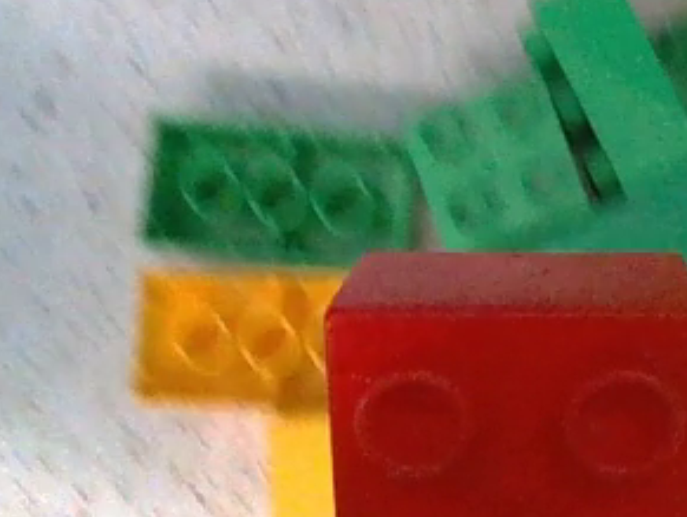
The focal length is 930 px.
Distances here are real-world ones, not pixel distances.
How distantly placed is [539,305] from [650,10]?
169mm

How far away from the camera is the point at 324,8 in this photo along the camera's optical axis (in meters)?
0.24

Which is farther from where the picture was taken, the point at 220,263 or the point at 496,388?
the point at 220,263

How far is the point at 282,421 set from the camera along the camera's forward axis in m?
0.21

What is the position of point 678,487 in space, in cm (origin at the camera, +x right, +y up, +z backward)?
(2.7, -1.9, -7.2)

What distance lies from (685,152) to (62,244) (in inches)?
6.40

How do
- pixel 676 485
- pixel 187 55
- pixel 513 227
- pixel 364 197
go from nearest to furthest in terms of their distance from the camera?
pixel 676 485 → pixel 513 227 → pixel 364 197 → pixel 187 55

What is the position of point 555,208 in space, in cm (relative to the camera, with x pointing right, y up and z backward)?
(4.3, 1.0, -18.5)

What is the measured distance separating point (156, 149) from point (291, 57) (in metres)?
0.04

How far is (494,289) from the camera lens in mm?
78

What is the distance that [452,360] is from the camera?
7.3cm

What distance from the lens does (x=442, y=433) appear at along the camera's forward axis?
7.4 cm

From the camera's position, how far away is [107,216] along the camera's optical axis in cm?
25.6

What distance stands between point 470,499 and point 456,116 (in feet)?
0.42

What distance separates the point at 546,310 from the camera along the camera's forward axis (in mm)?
72

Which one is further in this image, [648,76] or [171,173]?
[171,173]

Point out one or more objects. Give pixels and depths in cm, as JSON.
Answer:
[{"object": "red brick", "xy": [522, 489], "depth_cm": 7.4}]

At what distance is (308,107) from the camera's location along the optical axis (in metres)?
0.24
